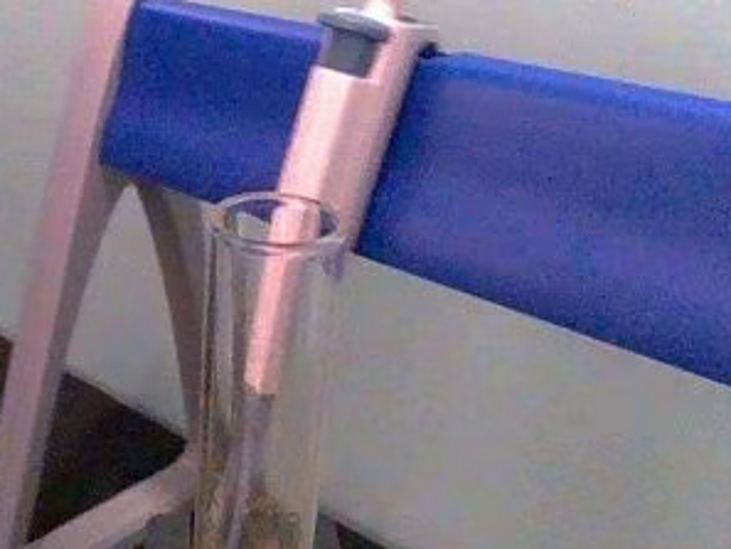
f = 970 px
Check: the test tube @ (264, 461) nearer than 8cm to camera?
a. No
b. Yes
a
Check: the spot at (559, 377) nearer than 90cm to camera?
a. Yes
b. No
a
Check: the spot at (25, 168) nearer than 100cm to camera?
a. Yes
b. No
a
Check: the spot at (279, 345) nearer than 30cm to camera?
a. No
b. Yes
b
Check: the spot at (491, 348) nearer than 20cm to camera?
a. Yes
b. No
b
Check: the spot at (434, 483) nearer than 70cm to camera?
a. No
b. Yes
b
